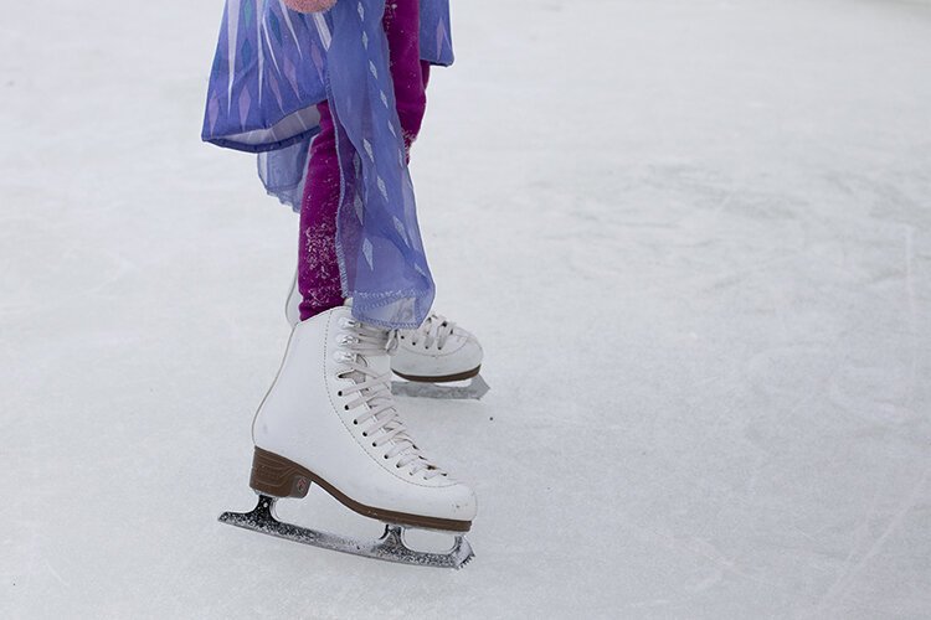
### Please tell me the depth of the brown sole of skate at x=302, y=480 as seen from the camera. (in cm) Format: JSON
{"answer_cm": 189.0}

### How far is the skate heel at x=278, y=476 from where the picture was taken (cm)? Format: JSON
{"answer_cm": 188.5}

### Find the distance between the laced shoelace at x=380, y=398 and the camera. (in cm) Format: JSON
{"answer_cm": 190.3}

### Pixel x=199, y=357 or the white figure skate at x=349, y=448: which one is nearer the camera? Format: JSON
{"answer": "white figure skate at x=349, y=448"}

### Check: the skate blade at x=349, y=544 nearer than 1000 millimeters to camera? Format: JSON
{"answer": false}

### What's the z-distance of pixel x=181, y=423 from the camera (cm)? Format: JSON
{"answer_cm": 210.4}

